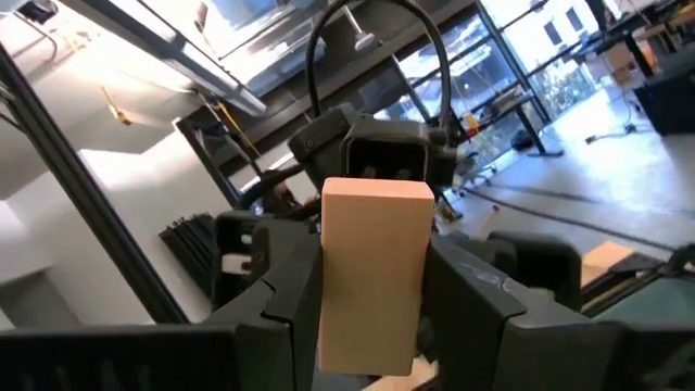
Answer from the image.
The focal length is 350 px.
The camera's distance to point (412,84) comes out to 467 cm.
Point (618,348) appears at a camera distance of 4 cm.
Out of point (608,139) and point (83,25), the one further from the camera is point (608,139).
